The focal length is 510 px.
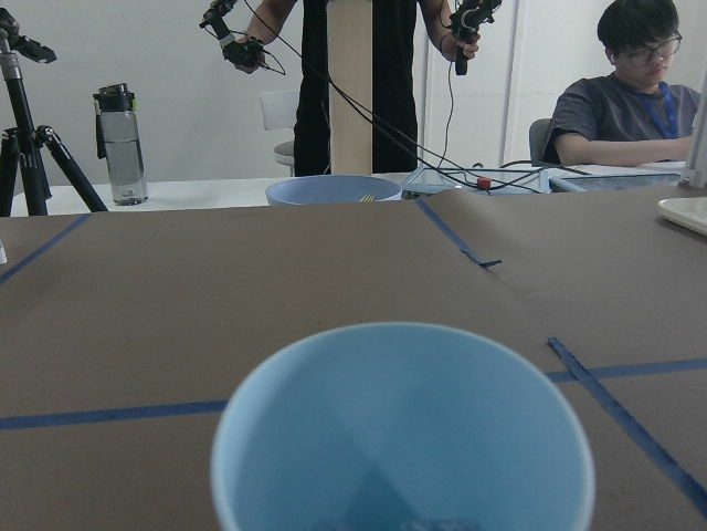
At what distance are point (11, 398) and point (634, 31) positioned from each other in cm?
166.5

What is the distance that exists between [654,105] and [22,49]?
1.54 meters

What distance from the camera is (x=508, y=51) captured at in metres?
2.42

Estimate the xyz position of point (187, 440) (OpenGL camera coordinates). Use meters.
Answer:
(-0.080, -0.082, -0.245)

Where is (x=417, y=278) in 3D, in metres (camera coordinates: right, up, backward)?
(0.052, -0.008, -0.421)

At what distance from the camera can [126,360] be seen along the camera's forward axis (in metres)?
0.31

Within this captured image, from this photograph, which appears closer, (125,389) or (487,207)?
(125,389)

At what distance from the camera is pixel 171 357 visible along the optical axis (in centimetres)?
31.3

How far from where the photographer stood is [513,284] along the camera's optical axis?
0.41m

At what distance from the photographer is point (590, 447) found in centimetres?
23.6

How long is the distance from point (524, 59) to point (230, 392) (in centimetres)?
256.1

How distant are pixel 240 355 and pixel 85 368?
0.09 meters

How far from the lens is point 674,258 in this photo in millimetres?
455

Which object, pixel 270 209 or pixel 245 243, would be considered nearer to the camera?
pixel 245 243

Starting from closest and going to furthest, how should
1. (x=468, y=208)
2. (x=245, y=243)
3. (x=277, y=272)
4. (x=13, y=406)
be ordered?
(x=13, y=406), (x=277, y=272), (x=245, y=243), (x=468, y=208)

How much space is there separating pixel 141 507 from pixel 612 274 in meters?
0.38

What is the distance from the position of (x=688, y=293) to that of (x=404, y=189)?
0.71 metres

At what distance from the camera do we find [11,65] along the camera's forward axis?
0.68 metres

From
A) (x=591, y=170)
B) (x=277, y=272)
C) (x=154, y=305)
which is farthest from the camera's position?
(x=591, y=170)

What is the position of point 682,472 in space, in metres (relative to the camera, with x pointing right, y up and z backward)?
(0.142, -0.088, -0.220)

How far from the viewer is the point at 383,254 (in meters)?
0.47

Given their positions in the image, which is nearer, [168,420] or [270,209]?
[168,420]

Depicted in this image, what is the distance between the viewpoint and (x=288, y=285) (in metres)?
0.41
